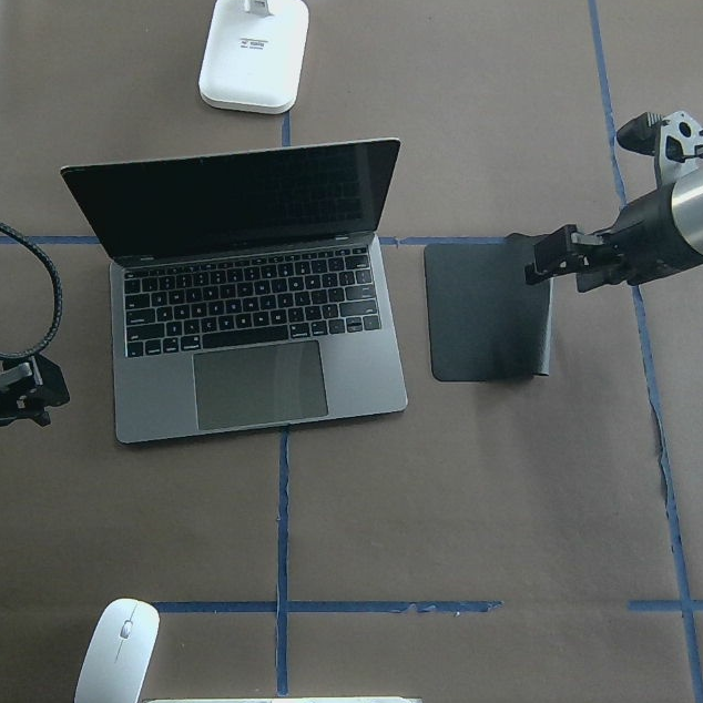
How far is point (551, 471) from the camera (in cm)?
80.6
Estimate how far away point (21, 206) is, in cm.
91.0
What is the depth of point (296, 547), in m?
0.775
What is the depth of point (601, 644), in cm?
74.7
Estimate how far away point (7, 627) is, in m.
0.744
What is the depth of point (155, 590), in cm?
76.2
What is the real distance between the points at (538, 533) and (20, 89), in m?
0.802
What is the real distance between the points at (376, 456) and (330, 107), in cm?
44.2
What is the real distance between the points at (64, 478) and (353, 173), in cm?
46.3
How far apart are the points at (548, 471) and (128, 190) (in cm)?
55.9
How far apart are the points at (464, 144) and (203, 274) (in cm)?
35.6
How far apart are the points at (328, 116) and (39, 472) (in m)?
0.536
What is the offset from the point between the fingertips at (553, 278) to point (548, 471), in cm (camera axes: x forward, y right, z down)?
-0.2, -0.6, 20.1
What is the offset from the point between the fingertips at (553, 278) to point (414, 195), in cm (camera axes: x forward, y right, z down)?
11.8, -12.9, -10.7
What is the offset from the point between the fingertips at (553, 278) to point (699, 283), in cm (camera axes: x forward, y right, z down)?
7.7, 19.0, 0.0
